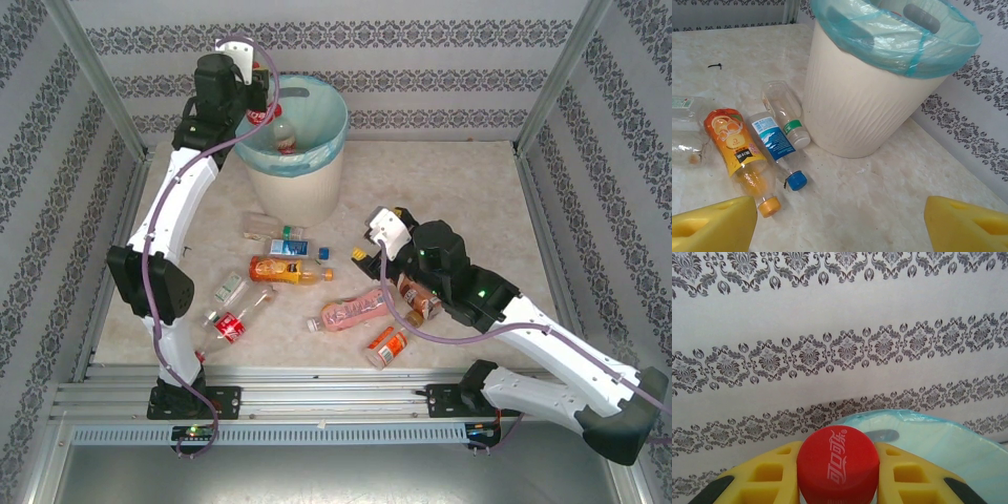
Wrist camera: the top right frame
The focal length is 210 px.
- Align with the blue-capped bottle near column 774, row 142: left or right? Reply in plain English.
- Going by the photo, left.
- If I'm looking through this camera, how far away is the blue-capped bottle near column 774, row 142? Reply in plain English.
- Around 362mm.
